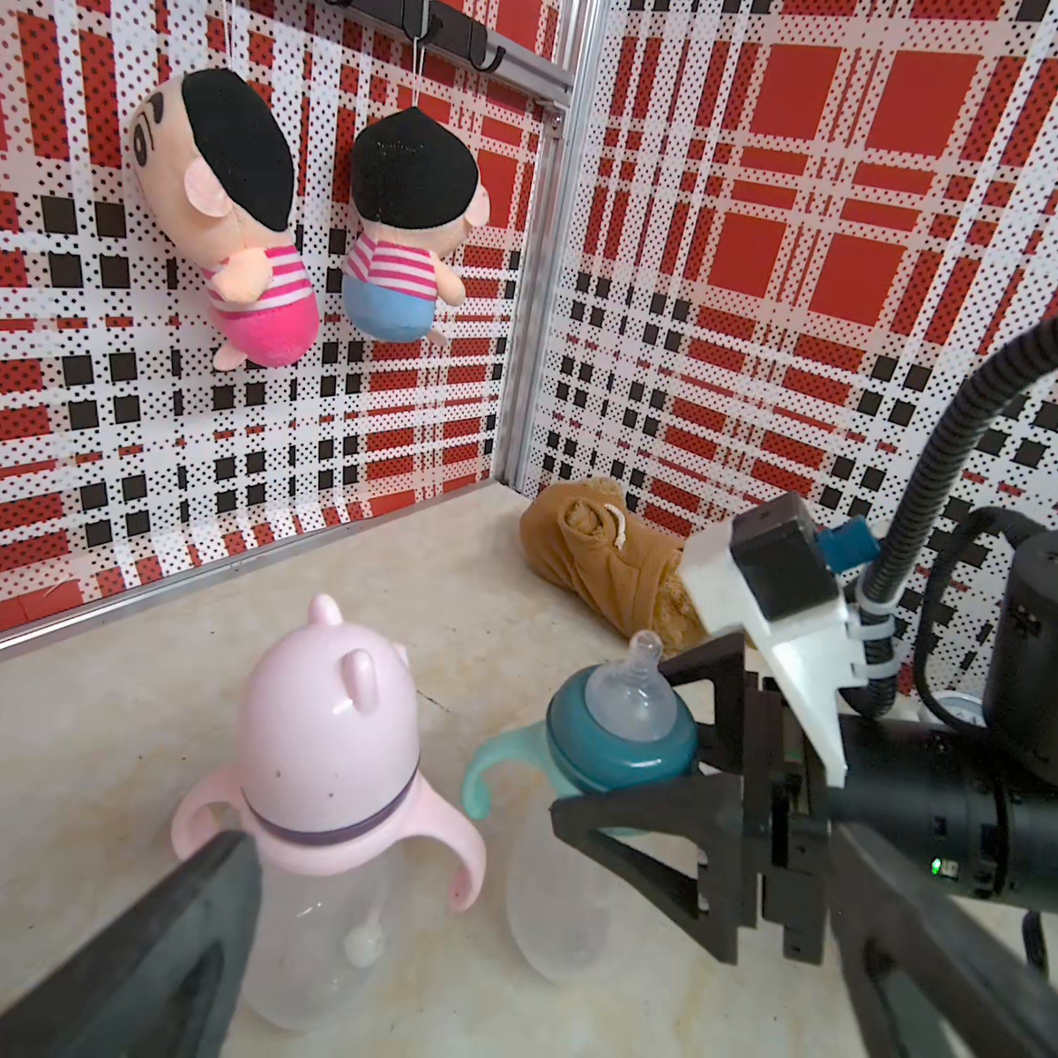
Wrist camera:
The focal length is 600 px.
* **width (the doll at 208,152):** 8.3 centimeters
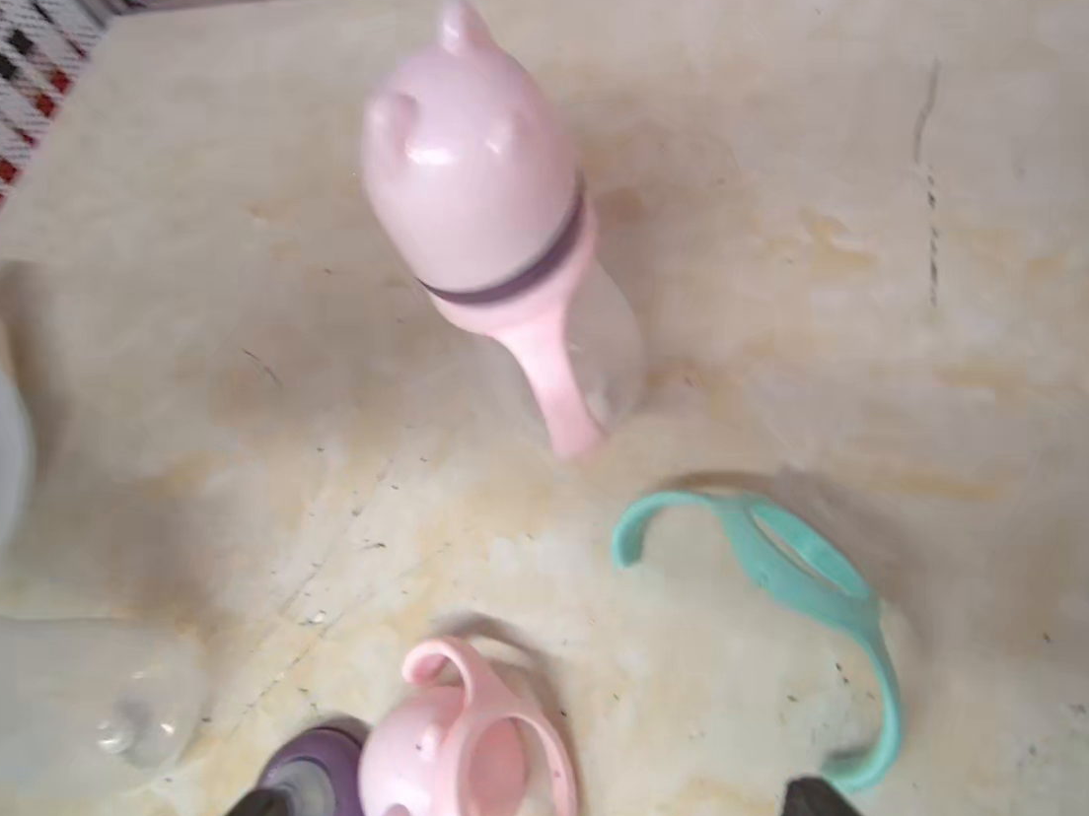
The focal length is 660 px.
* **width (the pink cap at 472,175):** 6.2 centimeters
